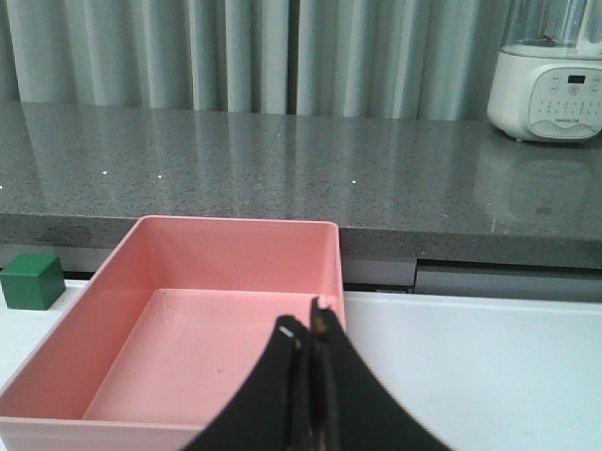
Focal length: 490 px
> I'd like the distance from the camera to point (36, 386).
Roughly 369 millimetres
> Camera-to-point (386, 338) range?
Roughly 561 millimetres
> At what distance from the camera does point (445, 356) appear?
Roughly 537 millimetres
